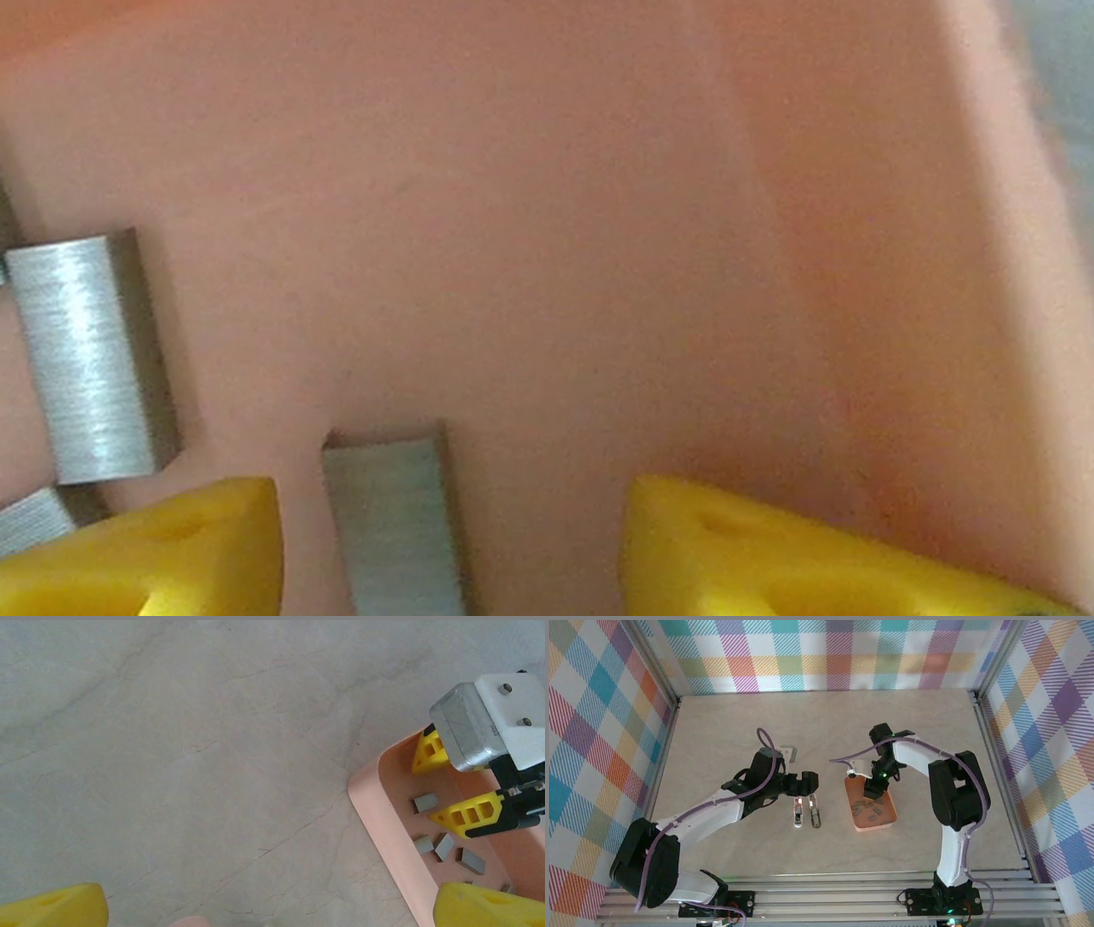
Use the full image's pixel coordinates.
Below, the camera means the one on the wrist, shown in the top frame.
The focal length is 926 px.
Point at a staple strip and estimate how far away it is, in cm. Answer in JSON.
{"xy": [397, 550], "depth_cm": 9.9}
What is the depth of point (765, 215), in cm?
9.2
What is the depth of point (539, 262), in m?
0.10
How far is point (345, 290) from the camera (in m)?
0.10
